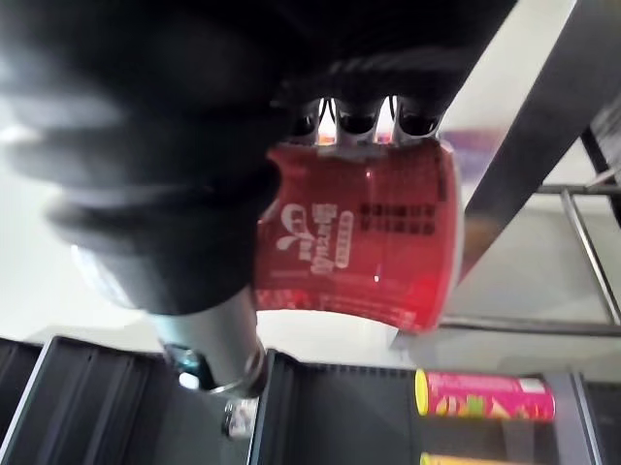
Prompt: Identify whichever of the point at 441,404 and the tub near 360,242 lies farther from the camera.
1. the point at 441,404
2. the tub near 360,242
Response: 1. the point at 441,404

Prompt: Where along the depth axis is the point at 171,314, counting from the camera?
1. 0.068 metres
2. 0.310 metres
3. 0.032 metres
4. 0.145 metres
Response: 1. 0.068 metres

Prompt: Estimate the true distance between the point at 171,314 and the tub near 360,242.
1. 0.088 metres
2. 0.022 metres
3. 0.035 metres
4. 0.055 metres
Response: 4. 0.055 metres

